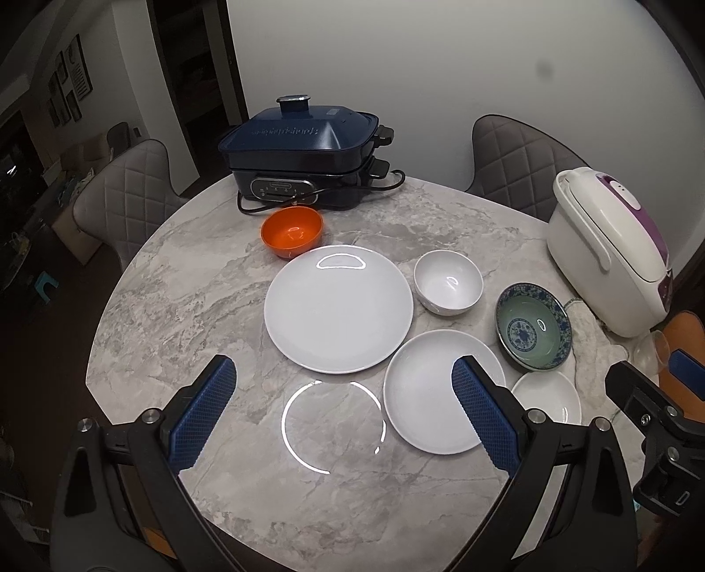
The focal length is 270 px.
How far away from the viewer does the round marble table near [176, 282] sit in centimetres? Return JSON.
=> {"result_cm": 45.2}
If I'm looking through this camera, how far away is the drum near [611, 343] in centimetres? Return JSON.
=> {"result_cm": null}
